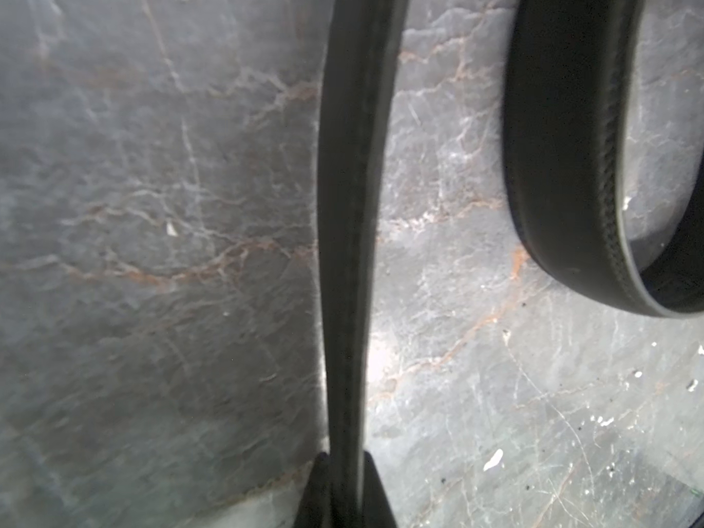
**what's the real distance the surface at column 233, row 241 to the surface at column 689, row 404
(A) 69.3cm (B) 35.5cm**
B

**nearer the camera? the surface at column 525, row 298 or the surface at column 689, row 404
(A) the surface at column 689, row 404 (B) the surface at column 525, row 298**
B

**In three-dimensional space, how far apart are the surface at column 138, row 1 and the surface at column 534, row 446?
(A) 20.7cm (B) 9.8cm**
A

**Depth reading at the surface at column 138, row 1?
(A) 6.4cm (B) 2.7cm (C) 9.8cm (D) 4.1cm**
A

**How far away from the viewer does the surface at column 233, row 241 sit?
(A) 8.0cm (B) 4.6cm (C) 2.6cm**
A

